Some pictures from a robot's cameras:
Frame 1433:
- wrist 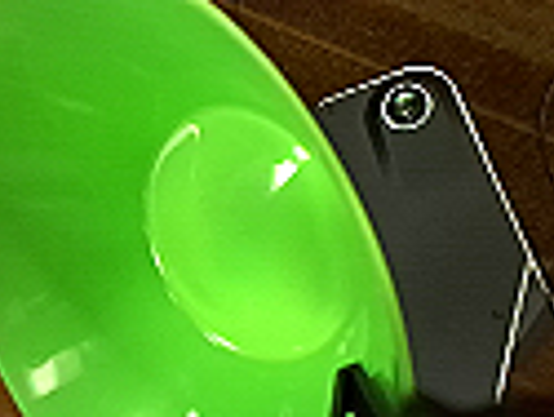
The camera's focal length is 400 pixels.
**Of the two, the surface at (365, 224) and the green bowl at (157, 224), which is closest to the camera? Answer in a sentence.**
Depth-wise, of the surface at (365, 224) and the green bowl at (157, 224), the nearer is the surface at (365, 224).

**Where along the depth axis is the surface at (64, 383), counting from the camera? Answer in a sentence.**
The surface at (64, 383) sits 18cm from the camera.

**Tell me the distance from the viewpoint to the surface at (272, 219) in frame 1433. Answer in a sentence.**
The distance from the camera to the surface at (272, 219) in frame 1433 comes out to 16cm.

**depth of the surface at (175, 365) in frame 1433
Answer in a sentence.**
The camera sees the surface at (175, 365) in frame 1433 at a depth of 18cm.

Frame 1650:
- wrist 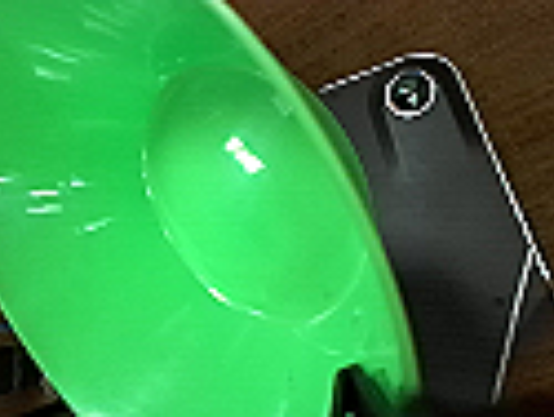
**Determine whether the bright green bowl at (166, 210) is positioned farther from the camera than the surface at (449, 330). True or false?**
false

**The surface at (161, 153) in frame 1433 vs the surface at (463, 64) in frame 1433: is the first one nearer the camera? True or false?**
true

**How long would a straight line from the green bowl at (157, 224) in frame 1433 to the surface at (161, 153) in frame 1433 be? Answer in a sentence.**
distance from the green bowl at (157, 224) in frame 1433 to the surface at (161, 153) in frame 1433 is roughly 3cm

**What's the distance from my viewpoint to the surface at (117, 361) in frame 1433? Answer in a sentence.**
The surface at (117, 361) in frame 1433 appears at a camera distance of 18cm.

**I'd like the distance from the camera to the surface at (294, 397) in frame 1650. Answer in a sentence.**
In camera coordinates, the surface at (294, 397) in frame 1650 has a depth of 16cm.

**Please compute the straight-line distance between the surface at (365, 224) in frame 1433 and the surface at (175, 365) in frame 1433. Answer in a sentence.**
Between the surface at (365, 224) in frame 1433 and the surface at (175, 365) in frame 1433, the distance is 13cm.

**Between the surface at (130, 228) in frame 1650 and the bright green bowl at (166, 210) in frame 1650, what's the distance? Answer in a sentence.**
The surface at (130, 228) in frame 1650 and the bright green bowl at (166, 210) in frame 1650 are 2cm apart.

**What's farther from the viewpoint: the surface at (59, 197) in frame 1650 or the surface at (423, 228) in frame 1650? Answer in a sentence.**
Checking the surface at (59, 197) in frame 1650 against the surface at (423, 228) in frame 1650, the farther from the camera turns out to be the surface at (423, 228) in frame 1650.

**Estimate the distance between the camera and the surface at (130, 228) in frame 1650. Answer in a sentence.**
From the lens, the surface at (130, 228) in frame 1650 is about 20cm away.

